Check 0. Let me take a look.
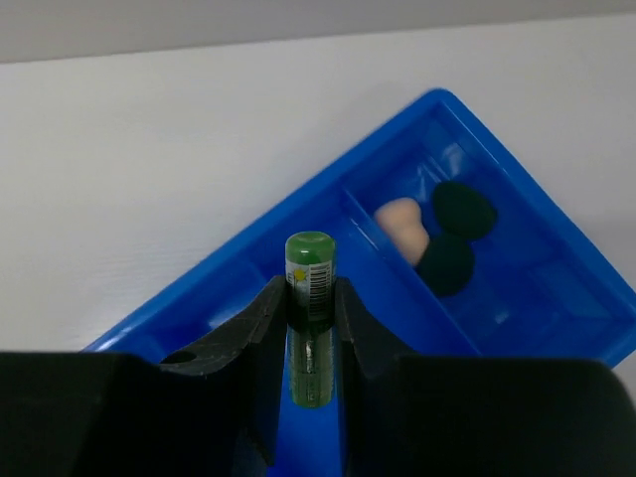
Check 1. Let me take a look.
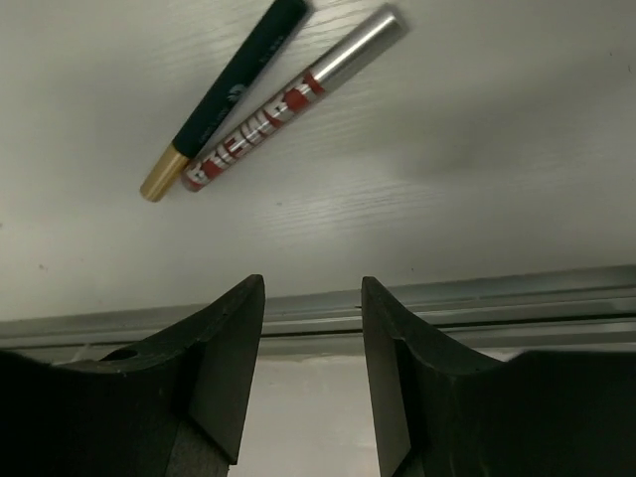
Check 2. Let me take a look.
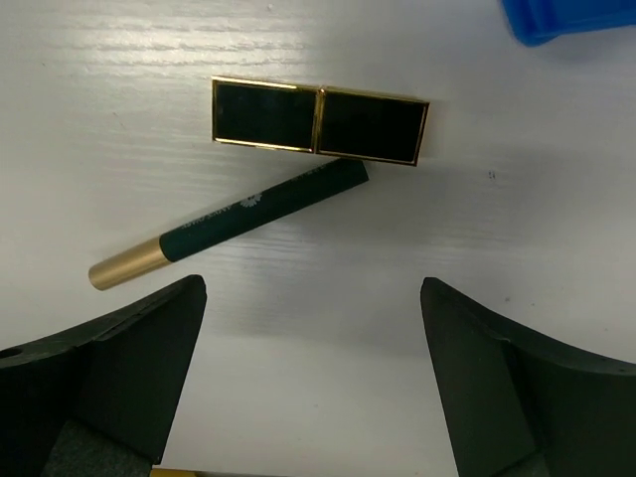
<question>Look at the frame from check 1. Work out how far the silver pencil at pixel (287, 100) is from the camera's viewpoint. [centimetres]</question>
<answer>17cm from the camera.</answer>
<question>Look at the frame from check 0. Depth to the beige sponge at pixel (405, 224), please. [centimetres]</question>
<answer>Close to 29cm.</answer>
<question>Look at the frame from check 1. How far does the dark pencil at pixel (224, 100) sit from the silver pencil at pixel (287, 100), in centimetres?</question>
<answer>My estimate is 3cm.</answer>
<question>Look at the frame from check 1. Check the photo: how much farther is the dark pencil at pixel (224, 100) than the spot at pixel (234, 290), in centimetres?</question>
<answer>It's 6cm deeper.</answer>
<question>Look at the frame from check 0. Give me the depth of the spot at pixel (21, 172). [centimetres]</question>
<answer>It's about 34cm away.</answer>
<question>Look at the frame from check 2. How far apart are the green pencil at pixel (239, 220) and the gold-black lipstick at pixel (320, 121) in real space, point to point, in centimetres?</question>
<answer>I get 5cm.</answer>
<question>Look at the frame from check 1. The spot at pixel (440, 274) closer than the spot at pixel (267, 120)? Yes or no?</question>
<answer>no</answer>
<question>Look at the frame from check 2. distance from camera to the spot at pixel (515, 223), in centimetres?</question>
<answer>Maybe 17cm.</answer>
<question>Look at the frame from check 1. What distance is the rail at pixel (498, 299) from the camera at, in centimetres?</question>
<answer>It's roughly 21cm from the lens.</answer>
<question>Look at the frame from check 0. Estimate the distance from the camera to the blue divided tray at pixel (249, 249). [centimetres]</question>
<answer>Close to 25cm.</answer>
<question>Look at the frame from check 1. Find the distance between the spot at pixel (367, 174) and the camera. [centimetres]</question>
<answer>Somewhere near 19cm.</answer>
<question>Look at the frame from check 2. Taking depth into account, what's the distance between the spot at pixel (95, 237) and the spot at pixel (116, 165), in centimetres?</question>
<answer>Best guess: 4cm.</answer>
